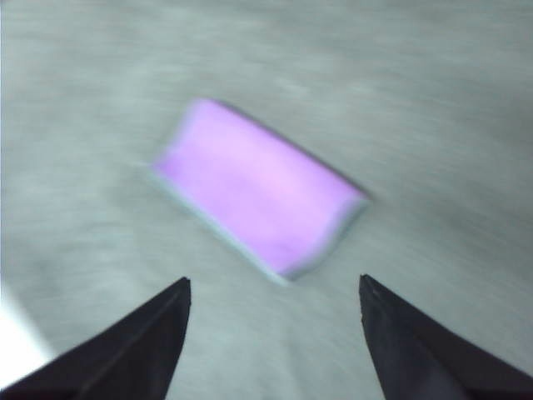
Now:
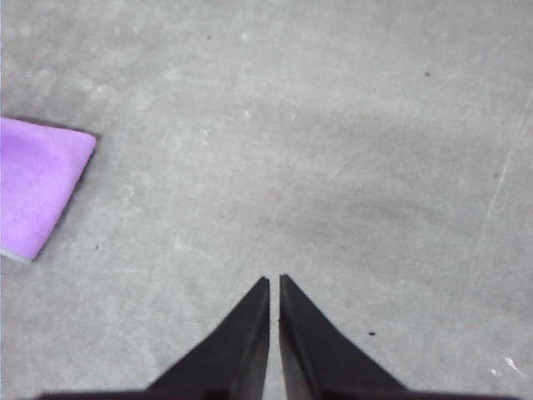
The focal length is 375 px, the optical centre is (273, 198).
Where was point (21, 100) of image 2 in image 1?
[221, 85]
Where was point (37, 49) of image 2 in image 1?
[241, 41]
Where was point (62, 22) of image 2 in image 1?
[267, 19]
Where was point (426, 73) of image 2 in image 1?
out of view
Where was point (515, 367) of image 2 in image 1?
out of view
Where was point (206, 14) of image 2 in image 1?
[400, 27]
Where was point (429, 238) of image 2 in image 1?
out of view
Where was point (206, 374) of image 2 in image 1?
on the gripper
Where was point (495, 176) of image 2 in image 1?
out of view
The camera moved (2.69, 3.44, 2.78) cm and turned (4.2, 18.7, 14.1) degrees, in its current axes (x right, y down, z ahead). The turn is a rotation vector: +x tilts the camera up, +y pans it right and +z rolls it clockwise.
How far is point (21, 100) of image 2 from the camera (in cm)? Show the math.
In image 1: (221, 85)
Lens distortion: small
With the camera's turn undone = (221, 85) rotated by (-4.2, -18.7, -14.1) degrees = (62, 136)
Shift in x = 62 − 21 = 41 px
Pixels from centre = 62 − 273 = -211 px
Depth = (focal length × move right − pixels from centre × move ahead) ÷ shift = (375 × 2.69 − (-211) × 2.78) ÷ 41 = (1008.75 − (-586.58)) ÷ 41 = 1595.33 ÷ 41 = 38.9 cm
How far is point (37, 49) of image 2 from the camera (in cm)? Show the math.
In image 1: (241, 41)
Lens distortion: small
With the camera's turn undone = (241, 41) rotated by (-4.2, -18.7, -14.1) degrees = (75, 87)
Shift in x = 75 − 37 = 38 px
Pixels from centre = 75 − 273 = -198 px
Depth = (focal length × move right − pixels from centre × move ahead) ÷ shift = (375 × 2.69 − (-198) × 2.78) ÷ 38 = (1008.75 − (-550.44)) ÷ 38 = 1559.19 ÷ 38 = 41.0 cm
